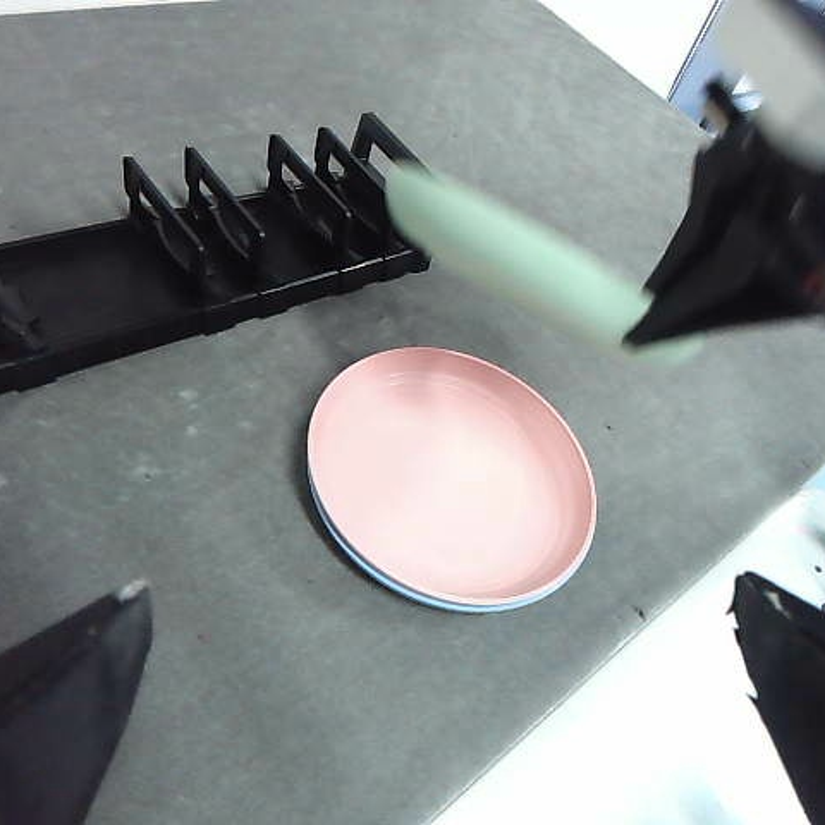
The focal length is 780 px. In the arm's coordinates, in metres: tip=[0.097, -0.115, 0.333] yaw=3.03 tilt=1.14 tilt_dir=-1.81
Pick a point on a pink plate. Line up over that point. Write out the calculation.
Pink plate: pixel (449, 473)
Going straight down, the gripper lands: below the picture
Gap right in the picture ~ 0.081 m
Gap up in the picture ~ 0.282 m
Picture right, in the arm's axes = (cos(yaw), sin(yaw)) = (cos(3.03), sin(3.03)) = (-0.994, 0.111)
Picture up, in the arm's axes = (-sin(yaw), cos(yaw)) = (-0.111, -0.994)
Move = gap right * picture right + gap up * picture up = 0.081 * (-0.994, 0.111) + 0.282 * (-0.111, -0.994) = (-0.112, -0.271) m
Target = tip + move = (0.097, -0.115) + (-0.112, -0.271) = (-0.015, -0.386) m
Length of the move = sqrt((-0.112)**2 + (-0.271)**2) = 0.293 m
Lined up already (within 0.02 m)? 0.293 >= 0.02, so no
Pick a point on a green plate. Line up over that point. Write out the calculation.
Green plate: pixel (518, 258)
Going straight down, the gripper lands: below the picture
Gap right in the picture ~ 0.080 m
Gap up in the picture ~ 0.316 m
Picture right, in the arm's axes = (cos(yaw), sin(yaw)) = (cos(3.03), sin(3.03)) = (-0.994, 0.111)
Picture up, in the arm's axes = (-sin(yaw), cos(yaw)) = (-0.111, -0.994)
Move = gap right * picture right + gap up * picture up = 0.080 * (-0.994, 0.111) + 0.316 * (-0.111, -0.994) = (-0.115, -0.305) m
Target = tip + move = (0.097, -0.115) + (-0.115, -0.305) = (-0.018, -0.420) m
Length of the move = sqrt((-0.115)**2 + (-0.305)**2) = 0.326 m
Lined up already (within 0.02 m)? 0.326 >= 0.02, so no
